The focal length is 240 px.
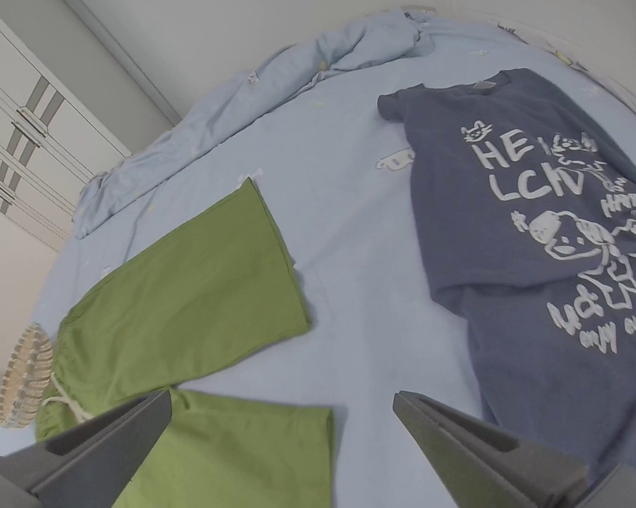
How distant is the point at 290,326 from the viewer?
0.196 metres

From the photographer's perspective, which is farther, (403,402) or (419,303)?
(419,303)

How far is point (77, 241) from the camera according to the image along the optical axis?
72.1 centimetres

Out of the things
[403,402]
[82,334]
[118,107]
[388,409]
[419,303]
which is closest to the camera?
[403,402]

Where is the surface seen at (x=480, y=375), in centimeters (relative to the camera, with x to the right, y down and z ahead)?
(10.3, 7.1, 12.8)

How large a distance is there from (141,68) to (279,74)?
1265mm

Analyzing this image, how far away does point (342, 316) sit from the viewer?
7.63 inches

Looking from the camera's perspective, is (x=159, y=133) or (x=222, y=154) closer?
(x=222, y=154)

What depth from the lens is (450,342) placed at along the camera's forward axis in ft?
0.508

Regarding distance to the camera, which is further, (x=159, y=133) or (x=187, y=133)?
(x=159, y=133)

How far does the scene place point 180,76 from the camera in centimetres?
113.9

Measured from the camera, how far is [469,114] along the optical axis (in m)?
0.246

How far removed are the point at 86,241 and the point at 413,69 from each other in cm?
108.1

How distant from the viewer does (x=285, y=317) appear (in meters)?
0.202

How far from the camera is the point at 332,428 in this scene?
14.1cm

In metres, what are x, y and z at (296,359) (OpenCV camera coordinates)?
(-0.015, 0.084, 0.184)

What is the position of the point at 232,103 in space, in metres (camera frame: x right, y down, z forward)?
(-0.198, -0.377, 0.530)

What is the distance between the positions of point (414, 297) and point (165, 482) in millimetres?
269

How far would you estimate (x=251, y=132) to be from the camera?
49.1 centimetres

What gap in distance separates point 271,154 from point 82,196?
1074 millimetres

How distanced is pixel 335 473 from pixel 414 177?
0.265m

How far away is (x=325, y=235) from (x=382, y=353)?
0.418 feet

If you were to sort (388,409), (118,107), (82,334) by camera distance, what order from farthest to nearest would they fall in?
(118,107) → (82,334) → (388,409)
